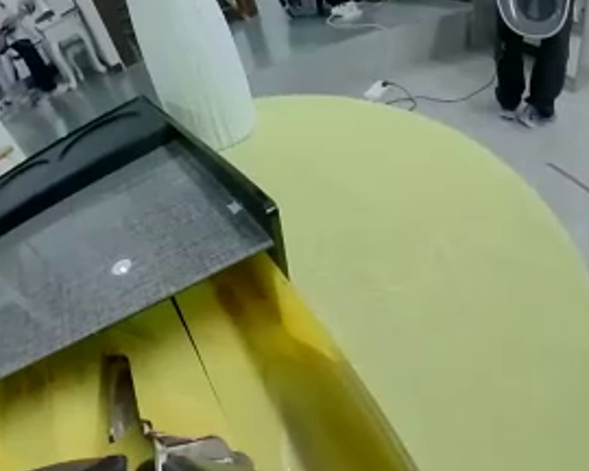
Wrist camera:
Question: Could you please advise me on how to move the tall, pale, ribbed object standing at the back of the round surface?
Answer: Grip it gently around its sides and keep it upright so that it doesn't tip over.

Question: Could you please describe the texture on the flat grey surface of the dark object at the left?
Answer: It has a fine, speckled texture that looks a little like woven fabric.

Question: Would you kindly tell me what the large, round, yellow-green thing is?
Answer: A round tabletop.

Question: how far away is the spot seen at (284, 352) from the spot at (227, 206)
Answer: ~80mm

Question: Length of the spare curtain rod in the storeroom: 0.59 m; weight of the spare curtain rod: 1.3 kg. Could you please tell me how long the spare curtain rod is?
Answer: The spare curtain rod is 0.59 m long.

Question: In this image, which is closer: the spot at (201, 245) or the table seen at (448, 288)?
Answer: The spot at (201, 245)

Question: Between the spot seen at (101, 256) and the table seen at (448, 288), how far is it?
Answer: ~199mm

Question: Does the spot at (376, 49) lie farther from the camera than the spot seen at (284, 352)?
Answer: Yep

